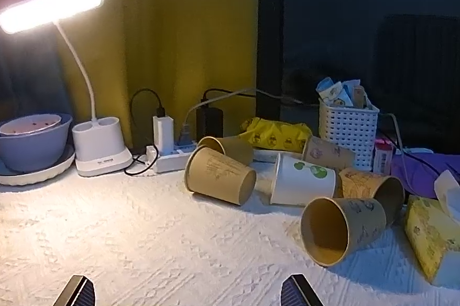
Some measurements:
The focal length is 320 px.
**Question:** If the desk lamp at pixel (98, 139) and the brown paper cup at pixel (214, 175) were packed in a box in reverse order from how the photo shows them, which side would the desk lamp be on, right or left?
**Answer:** right

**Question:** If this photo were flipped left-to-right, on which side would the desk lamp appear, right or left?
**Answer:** right

